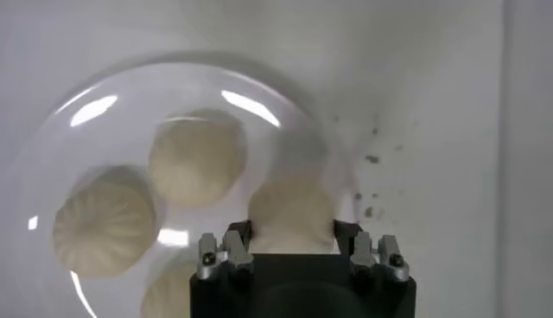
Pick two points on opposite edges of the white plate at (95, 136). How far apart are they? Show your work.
Real size ≈ 20.1 cm
Edge pixels: (87, 89), (192, 258)
Apparent size = √((192 - 87)² + (258 - 89)²) = 199 px
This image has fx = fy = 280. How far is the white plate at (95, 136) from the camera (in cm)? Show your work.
Depth = focal length × real size / apparent size = 280 × 20.1 / 199 = 28.3 cm
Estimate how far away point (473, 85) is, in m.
0.348
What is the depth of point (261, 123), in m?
0.297
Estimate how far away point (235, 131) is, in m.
0.298
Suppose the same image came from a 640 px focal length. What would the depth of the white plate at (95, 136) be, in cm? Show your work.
Depth = focal length × real size / apparent size = 640 × 20.1 / 199 = 64.6 cm
